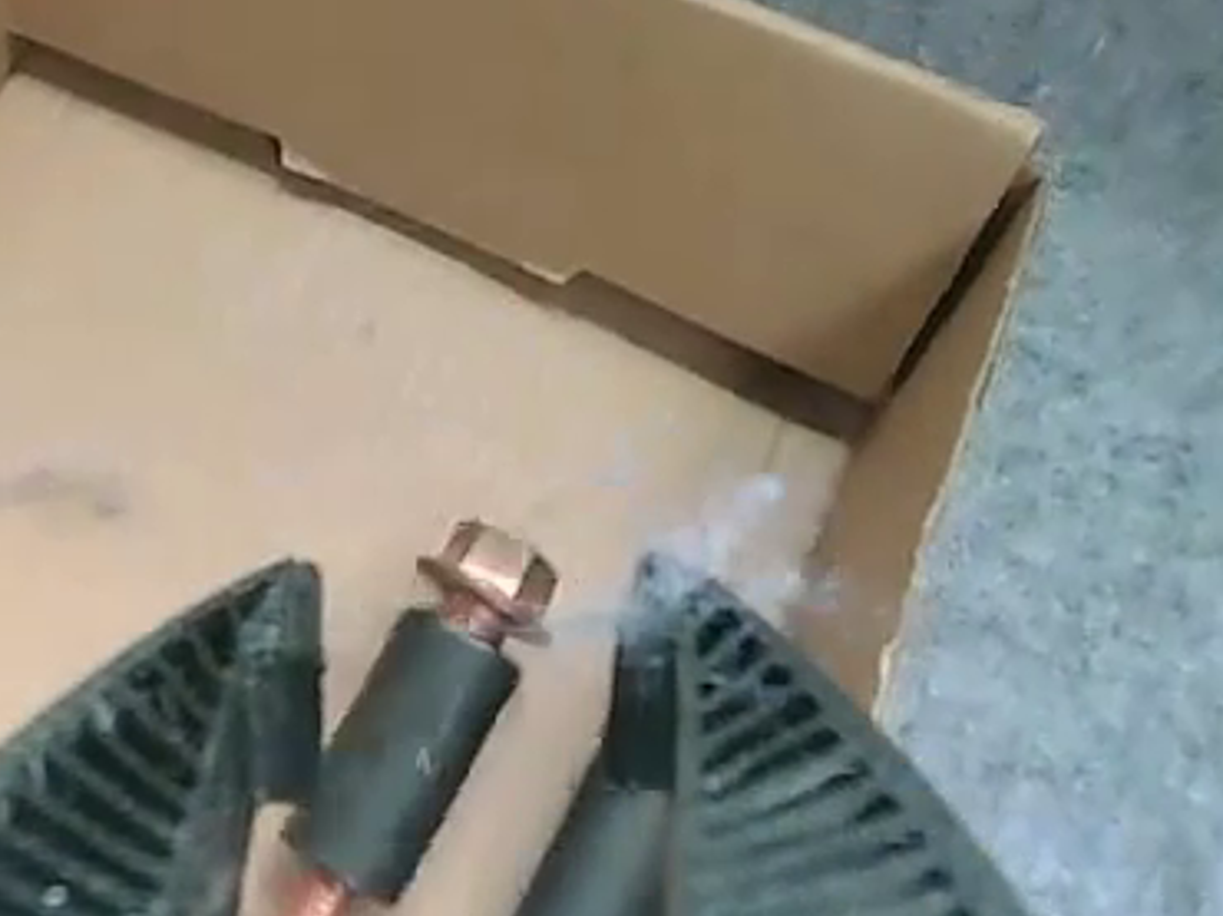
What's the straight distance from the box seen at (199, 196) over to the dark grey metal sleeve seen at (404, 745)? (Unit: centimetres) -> 9.5
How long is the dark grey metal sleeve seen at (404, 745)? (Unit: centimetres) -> 3.3
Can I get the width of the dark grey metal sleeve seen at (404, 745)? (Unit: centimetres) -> 1.6
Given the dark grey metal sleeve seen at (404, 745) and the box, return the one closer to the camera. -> dark grey metal sleeve
